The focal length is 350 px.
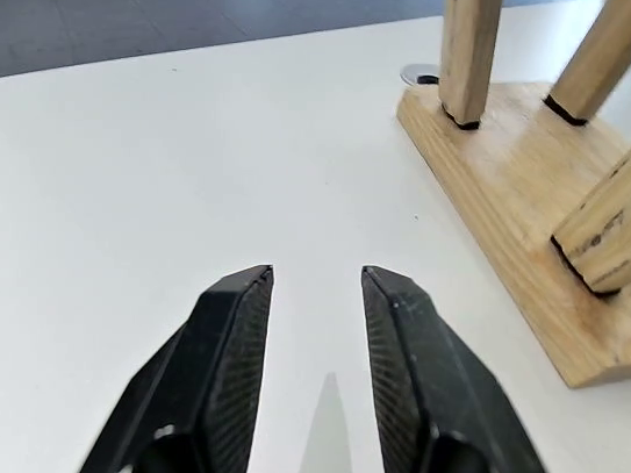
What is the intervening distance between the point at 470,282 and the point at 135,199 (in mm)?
213

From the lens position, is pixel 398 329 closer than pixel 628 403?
Yes

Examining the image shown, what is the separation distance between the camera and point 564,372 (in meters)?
0.16

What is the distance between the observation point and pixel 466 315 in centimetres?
18.2

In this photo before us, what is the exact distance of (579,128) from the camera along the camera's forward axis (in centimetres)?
26.7

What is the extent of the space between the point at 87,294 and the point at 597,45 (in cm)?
34.3

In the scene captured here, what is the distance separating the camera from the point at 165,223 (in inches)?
8.63

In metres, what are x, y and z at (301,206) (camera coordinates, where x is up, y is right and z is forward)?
(0.020, -0.009, 0.235)

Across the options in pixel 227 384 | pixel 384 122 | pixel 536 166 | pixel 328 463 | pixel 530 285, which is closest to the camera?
pixel 227 384

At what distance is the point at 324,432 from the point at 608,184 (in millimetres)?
162

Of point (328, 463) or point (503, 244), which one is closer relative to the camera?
point (328, 463)

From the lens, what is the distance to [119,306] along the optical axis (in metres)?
0.18

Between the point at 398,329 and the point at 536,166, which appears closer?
the point at 398,329

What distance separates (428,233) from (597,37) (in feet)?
0.56

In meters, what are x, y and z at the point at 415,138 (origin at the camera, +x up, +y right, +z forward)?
(0.078, 0.081, 0.287)

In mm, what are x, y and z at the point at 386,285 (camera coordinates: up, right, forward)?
(-11, 16, 79)

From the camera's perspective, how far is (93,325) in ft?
0.56

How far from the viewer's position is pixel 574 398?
154 mm

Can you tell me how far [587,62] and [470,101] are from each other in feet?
0.29

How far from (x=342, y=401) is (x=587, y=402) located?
0.11 meters

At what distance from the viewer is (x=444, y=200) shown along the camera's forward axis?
24.7cm

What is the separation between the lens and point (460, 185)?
23.3cm

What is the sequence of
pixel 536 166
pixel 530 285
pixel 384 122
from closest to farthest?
pixel 530 285, pixel 536 166, pixel 384 122
